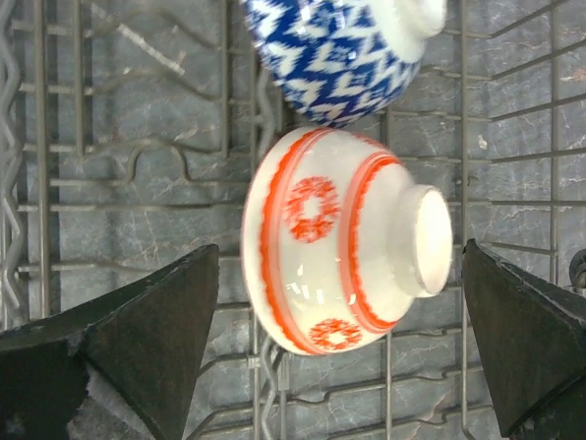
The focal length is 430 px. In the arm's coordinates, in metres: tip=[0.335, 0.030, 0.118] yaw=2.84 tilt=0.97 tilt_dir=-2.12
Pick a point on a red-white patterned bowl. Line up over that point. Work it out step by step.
Red-white patterned bowl: at (345, 247)
Spot straight below the gripper: (327, 250)
Offset right in the picture ≈ 0.007 m
Offset up in the picture ≈ 0.000 m
Picture right, in the arm's axes = (cos(yaw), sin(yaw)) = (cos(2.84), sin(2.84)) = (-0.955, 0.297)
Picture up, in the arm's axes = (-sin(yaw), cos(yaw)) = (-0.297, -0.955)
Move = offset right · picture right + offset up · picture up = 0.007 · (-0.955, 0.297) + 0.000 · (-0.297, -0.955) = (-0.007, 0.002) m
New position = tip + move = (0.335, 0.030) + (-0.007, 0.002) = (0.328, 0.032) m
Length of the move = √((-0.007)² + 0.002²) = 0.007 m
Already lined up (within 0.02 m)? 0.007 < 0.02, so yes
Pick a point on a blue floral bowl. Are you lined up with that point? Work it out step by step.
Blue floral bowl: at (342, 22)
Spot straight below the gripper: (327, 250)
Offset right in the picture ≈ 0.007 m
Offset up in the picture ≈ 0.090 m
Picture right, in the arm's axes = (cos(yaw), sin(yaw)) = (cos(2.84), sin(2.84)) = (-0.955, 0.297)
Picture up, in the arm's axes = (-sin(yaw), cos(yaw)) = (-0.297, -0.955)
Move = offset right · picture right + offset up · picture up = 0.007 · (-0.955, 0.297) + 0.090 · (-0.297, -0.955) = (-0.033, -0.084) m
New position = tip + move = (0.335, 0.030) + (-0.033, -0.084) = (0.302, -0.054) m
Length of the move = √((-0.033)² + (-0.084)²) = 0.090 m
Lined up (within 0.02 m)? 0.090 ≥ 0.02, so no
